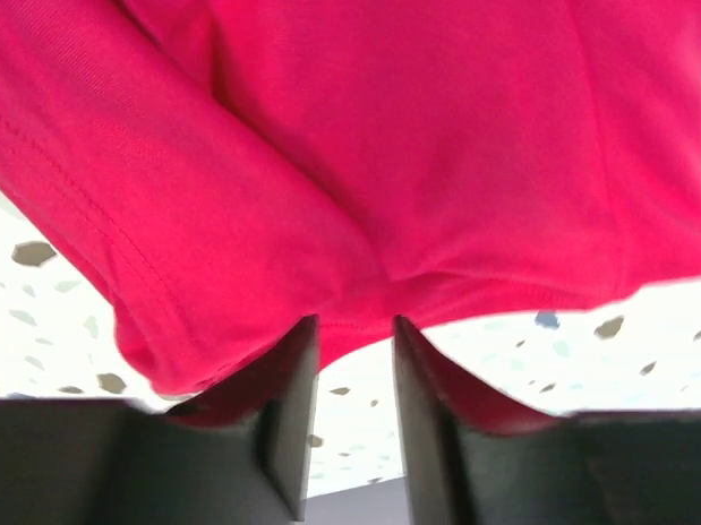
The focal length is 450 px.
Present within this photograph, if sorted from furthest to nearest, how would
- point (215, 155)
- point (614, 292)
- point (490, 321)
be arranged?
point (490, 321)
point (614, 292)
point (215, 155)

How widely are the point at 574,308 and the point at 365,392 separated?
130mm

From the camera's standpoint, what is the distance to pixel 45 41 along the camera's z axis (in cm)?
12.9

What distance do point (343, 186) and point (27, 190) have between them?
0.110 m

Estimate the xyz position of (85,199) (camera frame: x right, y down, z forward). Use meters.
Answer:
(-0.094, -0.022, 0.158)

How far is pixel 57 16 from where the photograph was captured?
0.408 feet

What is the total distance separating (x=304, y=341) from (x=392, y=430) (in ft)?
0.720

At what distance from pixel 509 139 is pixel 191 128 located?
105 millimetres

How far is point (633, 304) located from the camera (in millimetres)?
229

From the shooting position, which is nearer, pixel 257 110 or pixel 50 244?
pixel 257 110

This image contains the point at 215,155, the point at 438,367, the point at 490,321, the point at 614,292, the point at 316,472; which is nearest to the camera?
the point at 438,367

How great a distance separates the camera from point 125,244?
0.169 meters

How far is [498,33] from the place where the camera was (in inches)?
5.08

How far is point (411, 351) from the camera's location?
107 millimetres

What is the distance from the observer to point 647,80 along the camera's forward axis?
5.60 inches

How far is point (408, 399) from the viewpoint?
0.302 ft

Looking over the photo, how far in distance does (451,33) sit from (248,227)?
96 millimetres

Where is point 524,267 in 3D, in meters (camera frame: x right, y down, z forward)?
(0.072, 0.002, 0.183)

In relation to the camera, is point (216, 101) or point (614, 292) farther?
point (614, 292)

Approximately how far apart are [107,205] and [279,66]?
8.0cm

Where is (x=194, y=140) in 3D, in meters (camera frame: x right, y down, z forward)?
(-0.052, -0.040, 0.148)

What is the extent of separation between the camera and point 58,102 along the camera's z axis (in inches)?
5.43
